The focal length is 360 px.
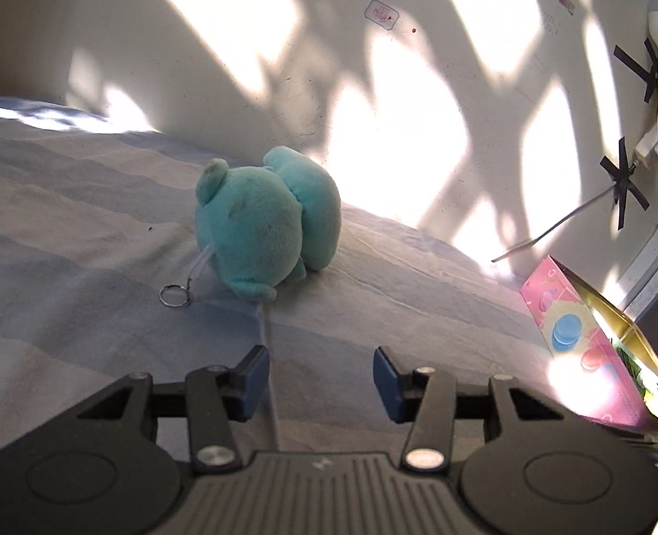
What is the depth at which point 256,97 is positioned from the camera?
34.0 cm

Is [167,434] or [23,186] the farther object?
[23,186]

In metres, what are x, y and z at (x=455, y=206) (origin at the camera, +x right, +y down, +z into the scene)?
(0.172, -0.082, 0.456)

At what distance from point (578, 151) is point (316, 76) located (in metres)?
0.40

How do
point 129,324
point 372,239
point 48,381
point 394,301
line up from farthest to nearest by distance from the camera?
point 372,239
point 394,301
point 129,324
point 48,381

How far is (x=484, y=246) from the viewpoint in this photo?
0.51 metres

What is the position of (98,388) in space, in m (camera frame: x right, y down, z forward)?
(-0.096, 0.051, 0.119)

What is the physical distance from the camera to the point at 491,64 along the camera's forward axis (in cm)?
33.4

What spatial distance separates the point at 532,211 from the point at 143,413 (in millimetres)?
550

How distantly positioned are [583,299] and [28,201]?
0.71 m

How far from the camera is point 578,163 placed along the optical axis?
425mm

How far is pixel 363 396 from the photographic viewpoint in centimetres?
18.8

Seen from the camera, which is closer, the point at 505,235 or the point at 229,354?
the point at 229,354

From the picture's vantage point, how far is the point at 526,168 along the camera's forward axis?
42.7 cm

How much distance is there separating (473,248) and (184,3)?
1.631 ft

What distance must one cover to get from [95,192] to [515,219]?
0.53 metres

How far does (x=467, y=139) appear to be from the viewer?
395 millimetres

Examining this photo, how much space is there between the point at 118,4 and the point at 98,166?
194 millimetres

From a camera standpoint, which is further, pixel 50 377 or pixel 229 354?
pixel 229 354

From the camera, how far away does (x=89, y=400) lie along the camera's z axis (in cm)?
7.1

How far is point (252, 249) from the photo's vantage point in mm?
178

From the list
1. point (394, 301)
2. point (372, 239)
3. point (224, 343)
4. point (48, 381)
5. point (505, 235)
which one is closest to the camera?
point (48, 381)

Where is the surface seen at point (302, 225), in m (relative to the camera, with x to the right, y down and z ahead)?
(-0.016, -0.026, 0.214)
